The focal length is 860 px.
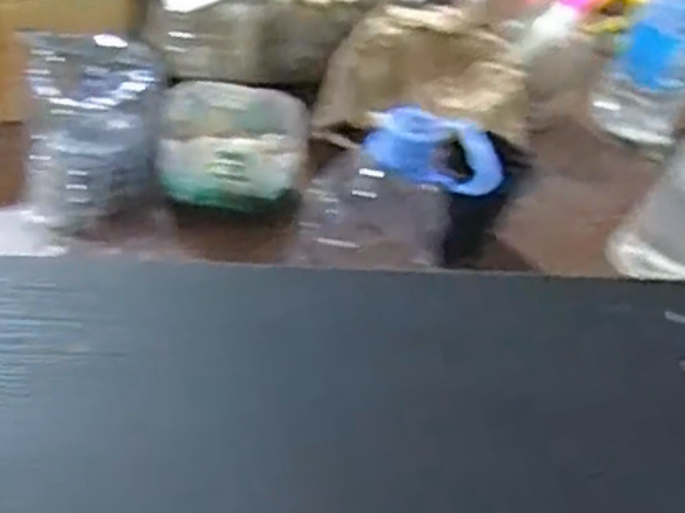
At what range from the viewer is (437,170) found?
1.942ft

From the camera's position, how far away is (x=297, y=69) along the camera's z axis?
2.420 ft

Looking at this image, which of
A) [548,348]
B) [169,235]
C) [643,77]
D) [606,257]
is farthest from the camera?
[643,77]

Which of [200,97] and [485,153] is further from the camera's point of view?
[200,97]

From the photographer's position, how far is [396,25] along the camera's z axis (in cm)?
72.0

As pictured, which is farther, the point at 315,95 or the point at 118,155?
the point at 315,95

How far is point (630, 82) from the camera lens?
80.9cm

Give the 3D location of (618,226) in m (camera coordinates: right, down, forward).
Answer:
(0.194, -0.018, 0.729)

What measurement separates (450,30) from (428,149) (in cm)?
16.9

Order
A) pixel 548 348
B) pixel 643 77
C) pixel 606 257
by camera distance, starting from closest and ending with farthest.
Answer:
pixel 548 348 → pixel 606 257 → pixel 643 77

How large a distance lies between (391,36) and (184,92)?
0.544 ft

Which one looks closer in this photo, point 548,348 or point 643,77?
point 548,348

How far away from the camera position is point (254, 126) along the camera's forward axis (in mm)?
664

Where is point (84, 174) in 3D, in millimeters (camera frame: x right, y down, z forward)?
(-191, -64, 629)

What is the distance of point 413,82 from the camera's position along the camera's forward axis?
725 mm

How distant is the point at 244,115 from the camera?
665 mm

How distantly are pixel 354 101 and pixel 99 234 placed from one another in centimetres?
23.2

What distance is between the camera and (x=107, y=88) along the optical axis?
1.956 ft

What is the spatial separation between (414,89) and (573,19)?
0.443ft

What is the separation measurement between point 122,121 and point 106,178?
43 millimetres

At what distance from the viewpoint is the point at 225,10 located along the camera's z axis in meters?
0.724

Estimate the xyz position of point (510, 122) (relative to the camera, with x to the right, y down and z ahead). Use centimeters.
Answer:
(11.9, -10.0, 74.2)

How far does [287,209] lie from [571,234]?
0.739ft
